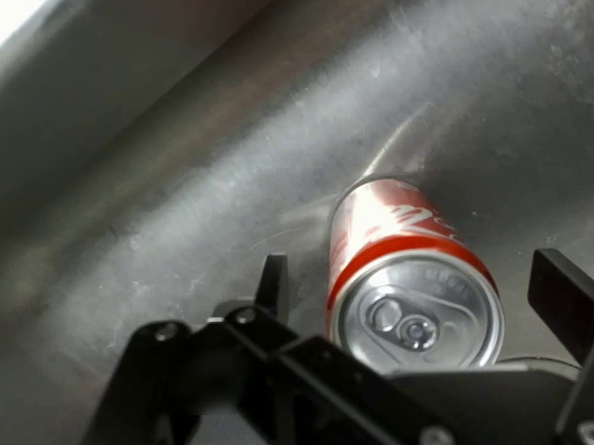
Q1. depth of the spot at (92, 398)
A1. 235mm

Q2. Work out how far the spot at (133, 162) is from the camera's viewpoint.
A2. 225mm

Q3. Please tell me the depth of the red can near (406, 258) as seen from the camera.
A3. 140mm

